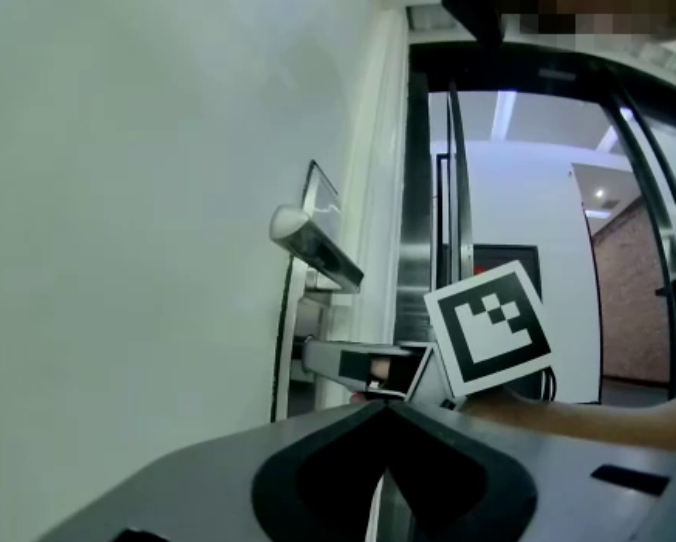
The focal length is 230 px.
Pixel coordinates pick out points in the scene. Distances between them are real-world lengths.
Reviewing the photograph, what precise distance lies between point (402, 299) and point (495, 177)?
355.8cm

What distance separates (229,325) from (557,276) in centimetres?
362.2

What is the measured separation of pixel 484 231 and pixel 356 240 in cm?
323.8

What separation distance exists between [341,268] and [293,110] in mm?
169

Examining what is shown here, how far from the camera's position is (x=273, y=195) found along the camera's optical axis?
0.198 meters

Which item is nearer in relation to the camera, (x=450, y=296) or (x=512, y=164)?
(x=450, y=296)

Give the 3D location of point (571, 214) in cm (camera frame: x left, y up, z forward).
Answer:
(-333.9, 92.3, 236.9)

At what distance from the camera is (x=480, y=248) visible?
9.268ft

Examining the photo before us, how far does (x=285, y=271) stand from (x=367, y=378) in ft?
0.394

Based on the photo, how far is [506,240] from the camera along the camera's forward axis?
2.660 m

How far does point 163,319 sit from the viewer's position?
11.4cm

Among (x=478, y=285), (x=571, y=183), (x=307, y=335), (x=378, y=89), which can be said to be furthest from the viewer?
(x=571, y=183)

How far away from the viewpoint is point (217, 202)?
148 mm

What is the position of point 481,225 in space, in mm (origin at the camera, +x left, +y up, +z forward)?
(-1972, 674, 2845)

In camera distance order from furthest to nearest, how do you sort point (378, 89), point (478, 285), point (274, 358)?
point (378, 89) > point (274, 358) > point (478, 285)

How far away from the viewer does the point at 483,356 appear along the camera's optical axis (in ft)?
0.338

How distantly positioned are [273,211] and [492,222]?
3.456 m

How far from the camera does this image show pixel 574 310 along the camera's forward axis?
6.793 ft

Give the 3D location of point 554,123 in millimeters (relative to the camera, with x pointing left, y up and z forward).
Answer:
(-3262, 2466, 2414)

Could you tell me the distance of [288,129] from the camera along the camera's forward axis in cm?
20.9

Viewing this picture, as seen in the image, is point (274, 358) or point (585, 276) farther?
point (585, 276)

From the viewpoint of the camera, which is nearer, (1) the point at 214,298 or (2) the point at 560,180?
(1) the point at 214,298

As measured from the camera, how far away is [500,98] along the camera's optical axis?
8.140 feet
